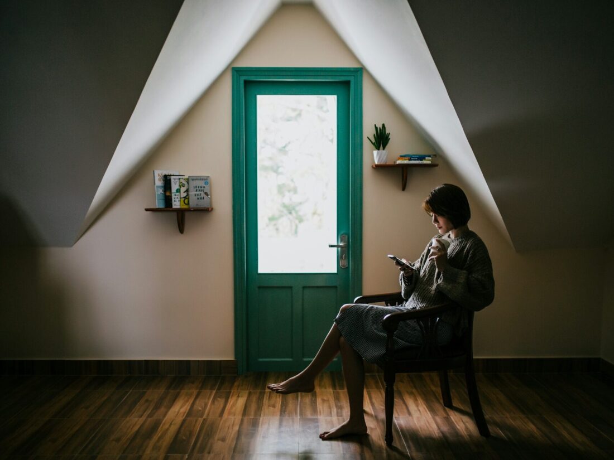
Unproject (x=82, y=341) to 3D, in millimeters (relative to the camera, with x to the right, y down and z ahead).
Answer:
(-1726, 858, 3521)

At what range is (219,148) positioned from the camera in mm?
3414

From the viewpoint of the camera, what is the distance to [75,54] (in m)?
2.21

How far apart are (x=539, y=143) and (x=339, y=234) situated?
153 centimetres

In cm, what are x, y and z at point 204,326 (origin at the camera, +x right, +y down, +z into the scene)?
(-79, 74, 352)

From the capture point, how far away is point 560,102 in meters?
2.29

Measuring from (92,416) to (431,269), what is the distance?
7.32ft

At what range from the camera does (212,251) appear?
347 cm

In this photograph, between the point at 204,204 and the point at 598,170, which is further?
the point at 204,204

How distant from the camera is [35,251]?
11.4ft

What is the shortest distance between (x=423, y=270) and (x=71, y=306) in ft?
8.64

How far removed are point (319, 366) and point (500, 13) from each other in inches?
80.0

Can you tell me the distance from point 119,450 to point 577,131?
9.70 feet

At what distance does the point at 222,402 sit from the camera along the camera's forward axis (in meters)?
3.01

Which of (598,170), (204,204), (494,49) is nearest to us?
(494,49)

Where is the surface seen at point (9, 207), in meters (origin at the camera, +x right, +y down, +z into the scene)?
(-2.05, -0.16, 3.16)

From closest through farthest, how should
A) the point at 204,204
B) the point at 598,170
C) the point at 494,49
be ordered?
the point at 494,49
the point at 598,170
the point at 204,204

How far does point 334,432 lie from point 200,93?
2.42m

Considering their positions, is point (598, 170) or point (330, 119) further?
point (330, 119)

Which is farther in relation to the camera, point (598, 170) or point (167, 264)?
point (167, 264)

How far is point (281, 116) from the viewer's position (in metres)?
3.51

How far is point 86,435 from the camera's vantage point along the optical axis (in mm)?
2574

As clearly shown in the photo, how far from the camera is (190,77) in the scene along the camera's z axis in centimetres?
289
